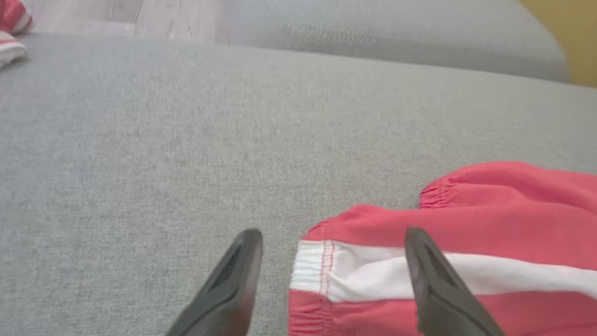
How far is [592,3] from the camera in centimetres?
62.7

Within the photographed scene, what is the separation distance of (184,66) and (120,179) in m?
0.13

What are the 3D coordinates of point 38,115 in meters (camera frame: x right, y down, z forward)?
(-0.158, -0.031, 0.235)

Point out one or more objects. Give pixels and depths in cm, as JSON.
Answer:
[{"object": "garment", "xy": [522, 312], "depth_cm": 14.7}]

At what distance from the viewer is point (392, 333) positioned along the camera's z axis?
0.394 ft

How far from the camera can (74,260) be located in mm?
168

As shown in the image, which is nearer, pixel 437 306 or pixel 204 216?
pixel 437 306

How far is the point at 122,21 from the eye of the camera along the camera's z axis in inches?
43.20

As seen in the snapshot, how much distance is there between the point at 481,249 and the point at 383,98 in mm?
182

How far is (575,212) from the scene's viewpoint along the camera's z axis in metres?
0.18

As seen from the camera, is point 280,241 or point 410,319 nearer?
point 410,319

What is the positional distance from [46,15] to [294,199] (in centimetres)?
116.2

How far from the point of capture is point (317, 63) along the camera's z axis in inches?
13.57

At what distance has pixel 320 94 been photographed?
0.977 ft

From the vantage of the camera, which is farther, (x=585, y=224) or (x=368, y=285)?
(x=585, y=224)

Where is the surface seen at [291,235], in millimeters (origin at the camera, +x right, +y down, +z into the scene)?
(-3, 36, 191)

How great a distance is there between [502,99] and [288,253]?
0.29m

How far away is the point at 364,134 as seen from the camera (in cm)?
26.3
